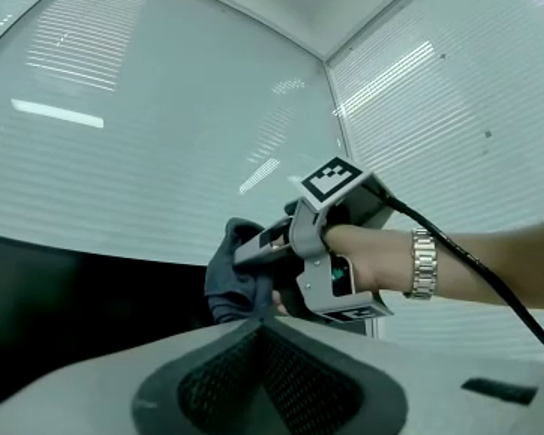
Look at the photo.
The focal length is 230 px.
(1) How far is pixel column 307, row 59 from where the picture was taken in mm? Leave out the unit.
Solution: 1083
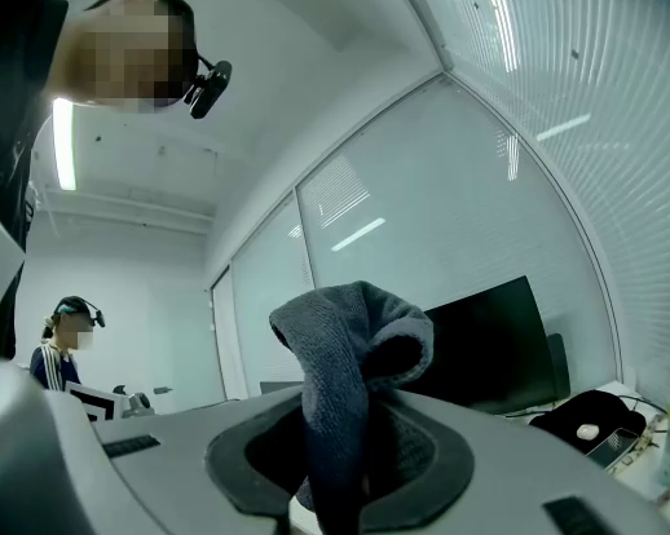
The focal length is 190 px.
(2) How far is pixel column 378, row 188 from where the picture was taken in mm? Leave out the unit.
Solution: 1031
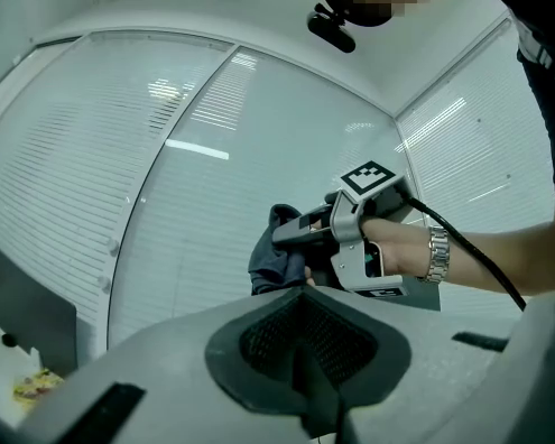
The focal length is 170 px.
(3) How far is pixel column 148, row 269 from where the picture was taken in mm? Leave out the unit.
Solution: 397
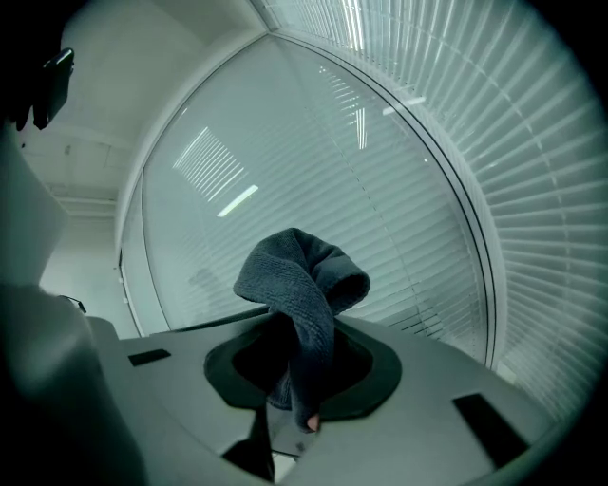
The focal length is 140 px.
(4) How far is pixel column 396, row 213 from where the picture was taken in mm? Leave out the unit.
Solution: 272
